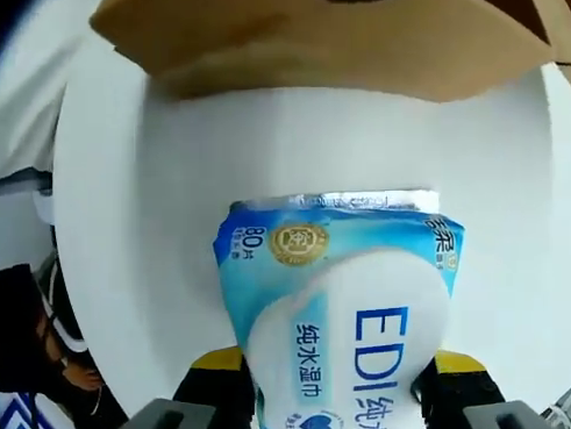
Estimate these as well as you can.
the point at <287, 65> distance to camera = 9.5 centimeters
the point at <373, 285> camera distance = 6.0 centimeters
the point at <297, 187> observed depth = 13.0 centimeters
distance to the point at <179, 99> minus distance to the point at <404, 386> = 6.4 centimeters
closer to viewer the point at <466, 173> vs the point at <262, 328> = the point at <262, 328>
